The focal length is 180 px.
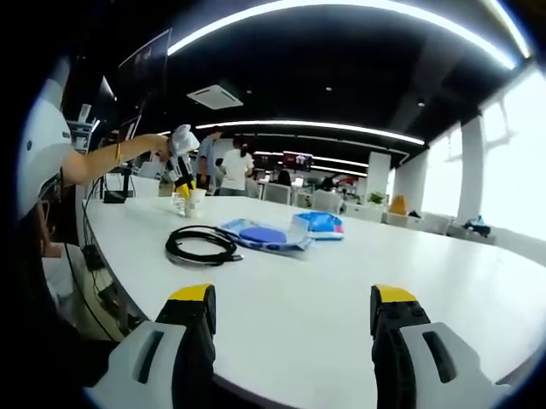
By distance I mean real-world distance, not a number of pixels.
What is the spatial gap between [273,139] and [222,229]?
501.7 centimetres

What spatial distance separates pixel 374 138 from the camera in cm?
427.5

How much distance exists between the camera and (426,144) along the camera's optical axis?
315.2cm

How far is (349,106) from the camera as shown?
3.118 m

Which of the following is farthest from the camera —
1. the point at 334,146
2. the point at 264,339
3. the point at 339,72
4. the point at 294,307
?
the point at 334,146

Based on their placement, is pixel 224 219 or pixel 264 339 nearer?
pixel 264 339

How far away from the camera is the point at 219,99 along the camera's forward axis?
3105mm

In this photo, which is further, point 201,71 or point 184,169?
point 201,71

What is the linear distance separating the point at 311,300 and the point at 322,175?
4.892 m

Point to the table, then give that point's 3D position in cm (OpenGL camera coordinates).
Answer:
(341,290), at (7.9, -12.1, -23.5)

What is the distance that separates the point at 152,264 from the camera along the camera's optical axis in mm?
192

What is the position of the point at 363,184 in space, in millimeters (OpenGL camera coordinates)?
(2127, 652, -4756)

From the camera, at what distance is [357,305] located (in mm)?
196

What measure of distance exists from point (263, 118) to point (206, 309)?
469.2cm

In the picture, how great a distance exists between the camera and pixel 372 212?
3.085m

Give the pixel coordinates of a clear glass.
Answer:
(179, 204)

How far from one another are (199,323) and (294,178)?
15.422 feet

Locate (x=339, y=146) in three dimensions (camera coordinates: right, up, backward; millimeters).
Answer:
(1453, 1737, -4743)

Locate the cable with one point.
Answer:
[200, 245]

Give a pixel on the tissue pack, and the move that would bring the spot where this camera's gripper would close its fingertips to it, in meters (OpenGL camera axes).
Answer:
(320,224), offset (0.086, 0.005, -0.402)

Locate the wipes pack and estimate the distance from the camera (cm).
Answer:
(260, 237), 39.0 cm

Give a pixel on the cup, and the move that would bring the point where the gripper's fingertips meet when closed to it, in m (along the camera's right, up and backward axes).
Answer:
(197, 198), offset (-0.281, 0.081, -0.363)

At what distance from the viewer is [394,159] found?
4.581 metres
